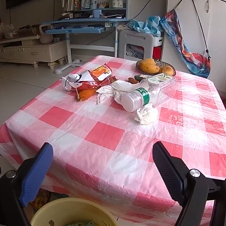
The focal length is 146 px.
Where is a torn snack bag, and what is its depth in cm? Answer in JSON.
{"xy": [90, 80], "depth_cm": 33.5}
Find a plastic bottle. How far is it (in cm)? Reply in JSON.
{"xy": [140, 97], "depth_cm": 28.1}
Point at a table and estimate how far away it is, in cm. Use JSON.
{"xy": [102, 144], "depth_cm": 23.6}
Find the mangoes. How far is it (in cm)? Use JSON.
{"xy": [150, 66], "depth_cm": 45.1}
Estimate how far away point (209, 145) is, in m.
0.22
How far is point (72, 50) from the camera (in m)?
1.75
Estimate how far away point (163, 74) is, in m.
0.34
